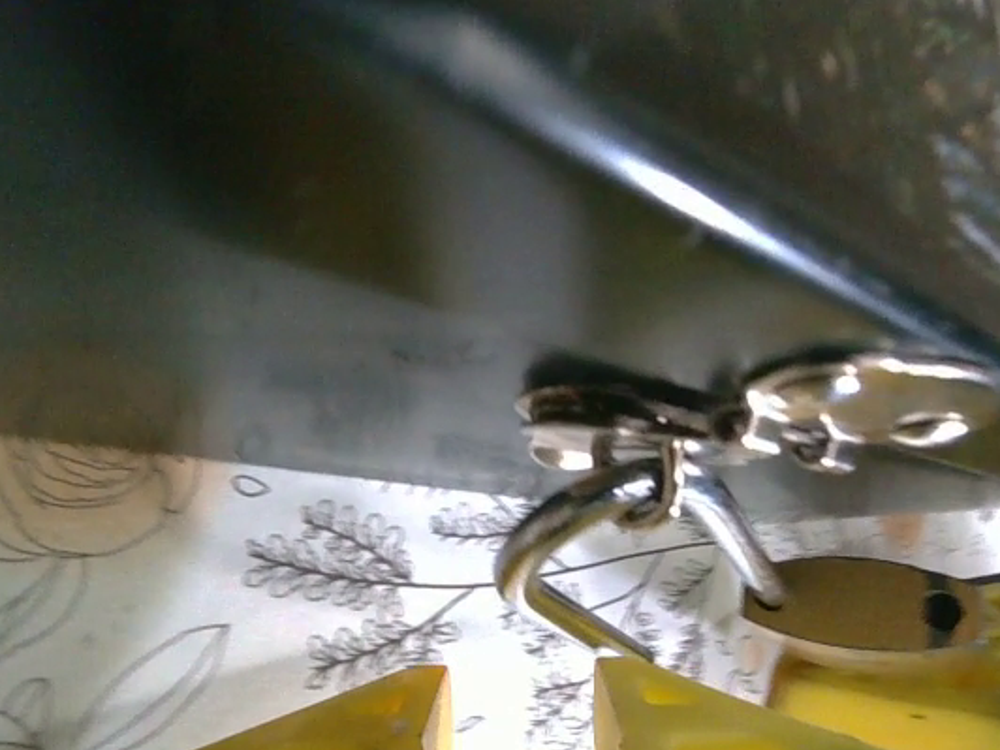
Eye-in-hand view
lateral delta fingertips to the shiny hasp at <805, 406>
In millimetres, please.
Right: 26 mm
